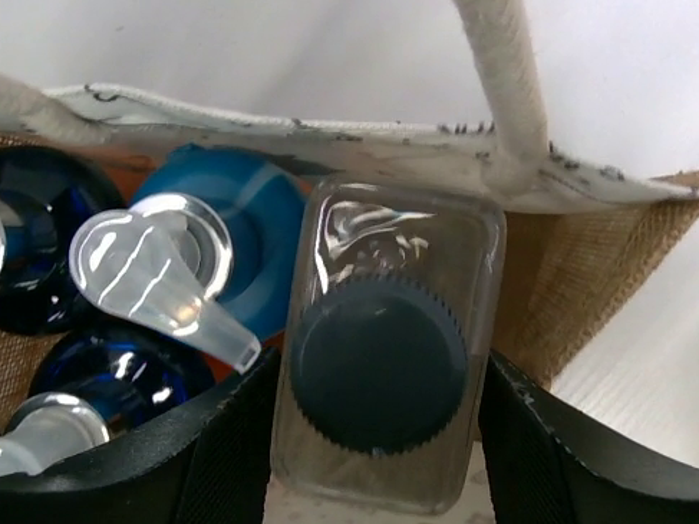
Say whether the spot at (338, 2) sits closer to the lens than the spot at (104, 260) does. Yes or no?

No.

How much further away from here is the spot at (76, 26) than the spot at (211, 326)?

7.6 inches.

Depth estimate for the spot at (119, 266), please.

4.1 inches.

